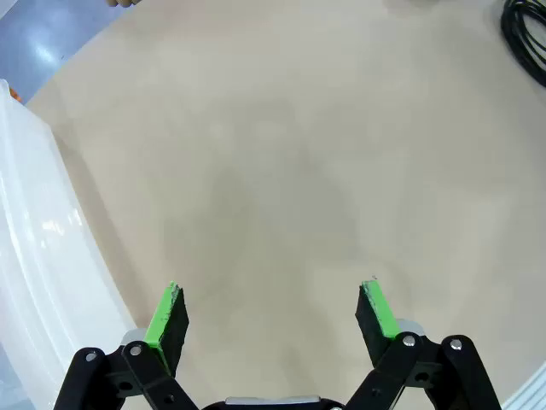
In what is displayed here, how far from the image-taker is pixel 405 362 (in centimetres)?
8.7

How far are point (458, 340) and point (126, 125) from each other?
12.08 inches

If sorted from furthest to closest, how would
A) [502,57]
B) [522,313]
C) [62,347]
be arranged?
[502,57]
[522,313]
[62,347]

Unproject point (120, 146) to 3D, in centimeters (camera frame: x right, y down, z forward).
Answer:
(-14.6, -6.2, 27.1)

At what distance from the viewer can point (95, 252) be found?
0.248m

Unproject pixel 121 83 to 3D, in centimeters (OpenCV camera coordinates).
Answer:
(-15.8, -13.4, 28.0)

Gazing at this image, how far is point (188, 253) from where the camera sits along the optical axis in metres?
0.251

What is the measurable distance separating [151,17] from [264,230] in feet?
0.896

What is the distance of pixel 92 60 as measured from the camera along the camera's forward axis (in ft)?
0.954

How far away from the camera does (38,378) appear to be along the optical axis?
0.790 ft

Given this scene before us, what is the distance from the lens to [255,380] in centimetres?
23.4

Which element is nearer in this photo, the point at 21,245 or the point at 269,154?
the point at 21,245

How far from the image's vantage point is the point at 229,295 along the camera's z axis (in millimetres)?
244

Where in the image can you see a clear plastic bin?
[33, 256]

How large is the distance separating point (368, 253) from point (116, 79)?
0.990 feet

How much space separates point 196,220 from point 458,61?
0.292 meters

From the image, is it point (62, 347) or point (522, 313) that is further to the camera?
point (522, 313)

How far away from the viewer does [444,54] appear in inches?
9.58
